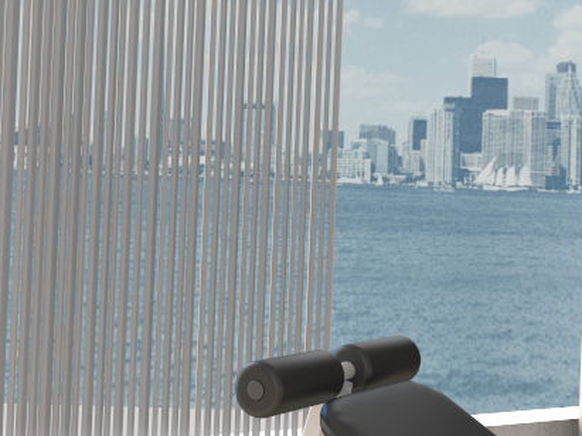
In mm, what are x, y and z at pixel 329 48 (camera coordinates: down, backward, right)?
(-479, -3554, 108)

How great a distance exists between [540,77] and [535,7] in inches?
72.1

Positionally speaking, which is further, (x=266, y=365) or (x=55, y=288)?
(x=55, y=288)

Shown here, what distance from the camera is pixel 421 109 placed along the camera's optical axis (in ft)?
107

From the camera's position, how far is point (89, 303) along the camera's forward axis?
3.29m

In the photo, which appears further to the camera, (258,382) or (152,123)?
(152,123)

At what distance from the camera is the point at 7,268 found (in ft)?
10.6

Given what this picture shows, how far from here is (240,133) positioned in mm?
3449

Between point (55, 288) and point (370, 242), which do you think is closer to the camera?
point (55, 288)

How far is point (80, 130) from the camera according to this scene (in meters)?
3.29

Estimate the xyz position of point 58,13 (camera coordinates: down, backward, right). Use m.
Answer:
(-0.51, -3.22, -0.57)

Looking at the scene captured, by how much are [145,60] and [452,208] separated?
29638 mm

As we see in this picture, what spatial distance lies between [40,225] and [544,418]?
1.81 m

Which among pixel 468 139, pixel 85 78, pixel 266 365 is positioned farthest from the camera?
pixel 468 139

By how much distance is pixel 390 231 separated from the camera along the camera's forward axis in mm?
32740

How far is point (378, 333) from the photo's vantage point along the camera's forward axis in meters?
32.8

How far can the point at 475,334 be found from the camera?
32631 mm

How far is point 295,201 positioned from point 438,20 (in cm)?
2969

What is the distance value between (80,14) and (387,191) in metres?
29.6

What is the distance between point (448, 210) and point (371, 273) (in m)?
2.60

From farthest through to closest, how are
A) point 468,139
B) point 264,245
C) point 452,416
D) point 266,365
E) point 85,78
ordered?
1. point 468,139
2. point 264,245
3. point 85,78
4. point 452,416
5. point 266,365

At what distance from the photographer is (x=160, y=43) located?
335cm

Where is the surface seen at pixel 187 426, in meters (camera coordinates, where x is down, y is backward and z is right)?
(0.56, -3.44, -0.27)
